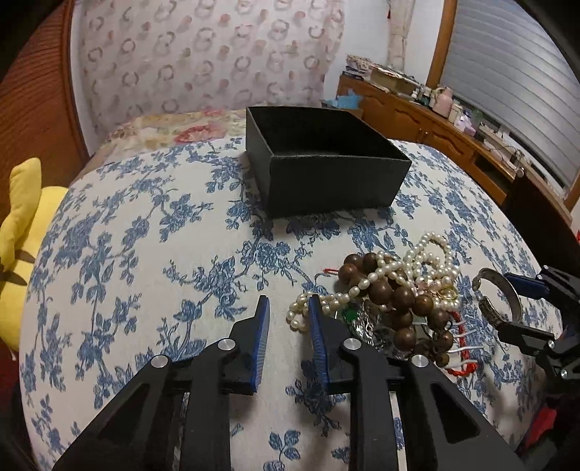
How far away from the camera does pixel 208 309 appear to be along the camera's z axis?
4.91 inches

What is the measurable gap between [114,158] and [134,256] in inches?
35.10

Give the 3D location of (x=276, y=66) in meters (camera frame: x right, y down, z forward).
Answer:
(-0.121, -1.574, 1.480)

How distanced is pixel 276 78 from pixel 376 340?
2140 mm

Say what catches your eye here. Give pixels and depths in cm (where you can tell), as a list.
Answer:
- floral bedspread [145,254]: 14.2 cm
- open black box [334,185]: 16.5 cm
- silver cuff bangle [508,294]
- cluttered wooden dresser [435,123]: 104.1 cm
- brown wooden bead bracelet [399,294]
- yellow plush toy [22,232]

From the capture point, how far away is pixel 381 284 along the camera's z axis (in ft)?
0.376

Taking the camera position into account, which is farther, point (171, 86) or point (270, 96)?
point (270, 96)

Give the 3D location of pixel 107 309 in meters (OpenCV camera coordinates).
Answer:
(-0.124, 0.043, 0.110)

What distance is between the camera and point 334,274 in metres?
0.152

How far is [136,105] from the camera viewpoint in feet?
4.154

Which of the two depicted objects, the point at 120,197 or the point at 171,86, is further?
the point at 171,86

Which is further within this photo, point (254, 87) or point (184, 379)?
point (254, 87)

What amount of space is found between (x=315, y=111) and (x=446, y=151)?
4.297 feet

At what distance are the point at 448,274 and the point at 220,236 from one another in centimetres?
18.7

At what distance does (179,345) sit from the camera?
0.352 ft

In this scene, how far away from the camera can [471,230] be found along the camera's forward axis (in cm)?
21.3

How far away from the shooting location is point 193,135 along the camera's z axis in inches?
34.74

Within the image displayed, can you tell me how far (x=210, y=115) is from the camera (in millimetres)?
1051
